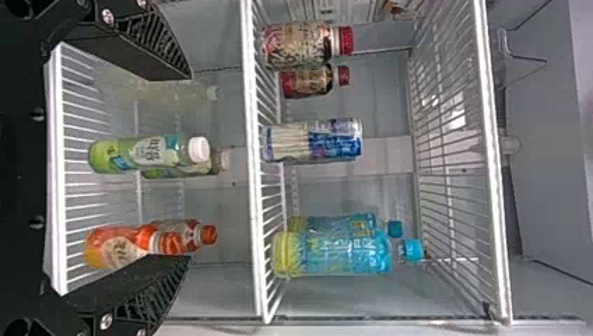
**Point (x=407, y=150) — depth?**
681 mm

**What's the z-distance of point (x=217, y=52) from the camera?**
625 mm

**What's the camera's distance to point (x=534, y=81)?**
560 mm

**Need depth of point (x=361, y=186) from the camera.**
713 mm

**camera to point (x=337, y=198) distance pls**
721 mm

